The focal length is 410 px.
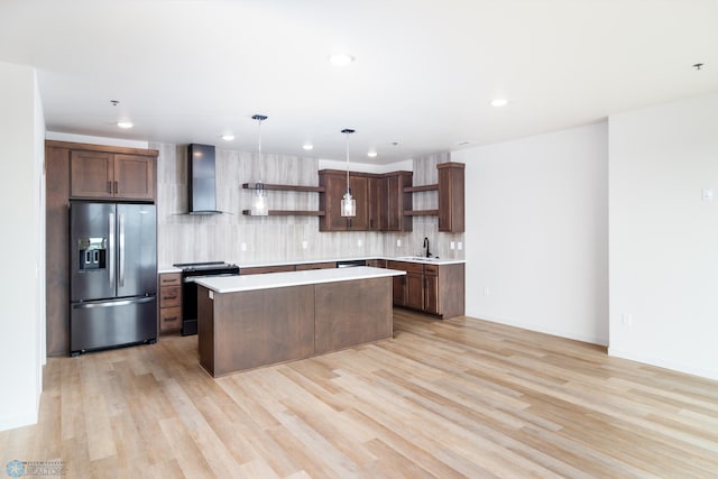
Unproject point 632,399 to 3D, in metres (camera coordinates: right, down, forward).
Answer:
(2.26, 1.33, 3.35)

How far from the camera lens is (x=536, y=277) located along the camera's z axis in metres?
5.59

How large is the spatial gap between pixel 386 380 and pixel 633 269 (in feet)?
9.54

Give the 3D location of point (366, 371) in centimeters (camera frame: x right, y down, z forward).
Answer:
(7, 132, 406)

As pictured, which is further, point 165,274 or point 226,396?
point 165,274

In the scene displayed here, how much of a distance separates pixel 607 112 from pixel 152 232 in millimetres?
5395

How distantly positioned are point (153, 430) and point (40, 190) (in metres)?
2.61

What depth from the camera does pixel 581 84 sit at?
3.48 metres

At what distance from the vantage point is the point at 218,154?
6.22 meters

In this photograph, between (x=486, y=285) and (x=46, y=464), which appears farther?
(x=486, y=285)

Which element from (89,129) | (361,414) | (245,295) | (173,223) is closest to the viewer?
(361,414)

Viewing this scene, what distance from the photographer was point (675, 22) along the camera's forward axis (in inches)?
96.0

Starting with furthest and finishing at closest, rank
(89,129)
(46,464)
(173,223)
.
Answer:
(173,223) → (89,129) → (46,464)

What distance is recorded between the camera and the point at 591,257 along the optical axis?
16.3 feet

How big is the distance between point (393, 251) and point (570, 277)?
3.43m

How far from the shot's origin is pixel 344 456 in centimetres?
255

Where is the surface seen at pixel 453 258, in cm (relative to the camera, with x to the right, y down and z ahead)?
(158, 32, 675)

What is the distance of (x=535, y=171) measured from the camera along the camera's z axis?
557 cm

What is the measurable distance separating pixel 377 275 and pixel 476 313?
7.60ft

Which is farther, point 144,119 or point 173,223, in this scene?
point 173,223

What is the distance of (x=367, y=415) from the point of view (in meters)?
3.11

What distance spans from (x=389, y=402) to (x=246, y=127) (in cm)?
350

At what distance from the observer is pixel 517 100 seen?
3.92 meters
